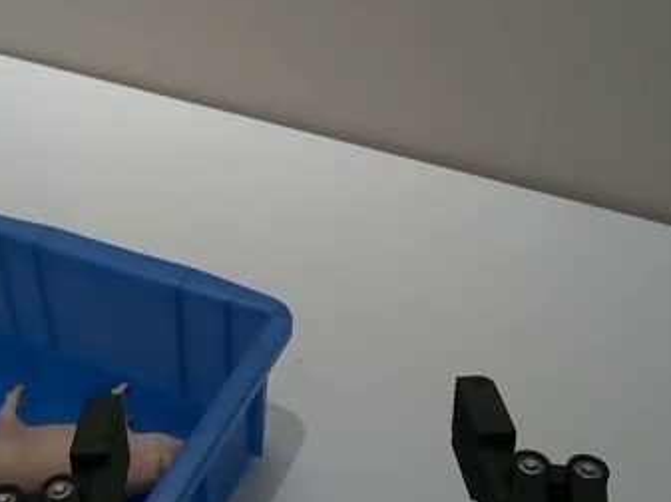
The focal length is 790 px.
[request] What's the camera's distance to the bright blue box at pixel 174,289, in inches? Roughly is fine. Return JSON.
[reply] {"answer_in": 13}
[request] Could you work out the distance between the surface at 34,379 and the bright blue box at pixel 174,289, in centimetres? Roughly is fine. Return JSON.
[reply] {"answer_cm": 10}
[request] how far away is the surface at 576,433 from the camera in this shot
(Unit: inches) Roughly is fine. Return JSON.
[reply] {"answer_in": 15}
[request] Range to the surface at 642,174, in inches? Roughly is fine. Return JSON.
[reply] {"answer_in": 20}
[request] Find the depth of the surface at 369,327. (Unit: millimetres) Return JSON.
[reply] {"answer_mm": 425}
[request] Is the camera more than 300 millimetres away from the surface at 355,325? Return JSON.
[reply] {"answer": true}
